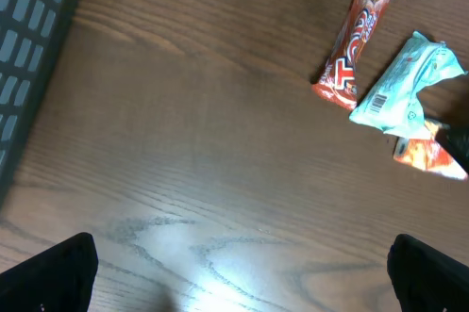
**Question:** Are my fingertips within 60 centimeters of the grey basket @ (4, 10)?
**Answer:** yes

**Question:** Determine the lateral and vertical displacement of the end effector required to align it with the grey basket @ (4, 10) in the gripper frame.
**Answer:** left: 18.5 centimeters; up: 6.1 centimeters

